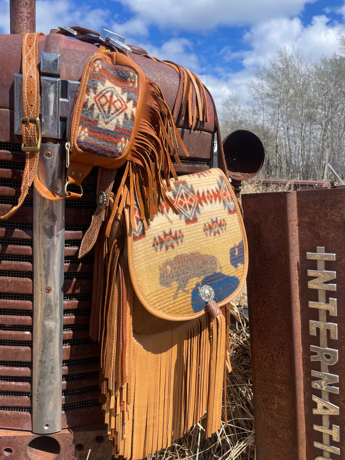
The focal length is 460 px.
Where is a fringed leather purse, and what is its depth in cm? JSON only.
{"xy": [168, 312], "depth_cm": 83.3}
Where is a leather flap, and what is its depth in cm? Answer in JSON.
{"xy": [190, 248], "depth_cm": 86.9}
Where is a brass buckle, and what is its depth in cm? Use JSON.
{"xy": [38, 133], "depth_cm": 77.9}
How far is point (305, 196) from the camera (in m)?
0.906
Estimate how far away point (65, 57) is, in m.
0.799
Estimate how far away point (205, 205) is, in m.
0.909
